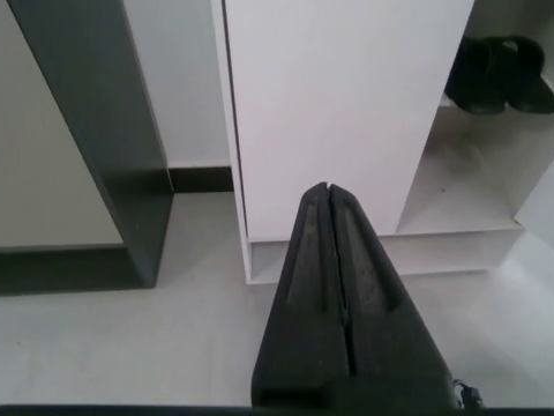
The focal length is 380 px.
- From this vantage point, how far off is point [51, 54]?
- Depth: 391 mm.
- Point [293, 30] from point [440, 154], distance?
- Around 471 mm, point to point.
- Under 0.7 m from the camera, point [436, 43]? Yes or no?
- Yes
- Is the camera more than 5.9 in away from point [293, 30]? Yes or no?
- Yes
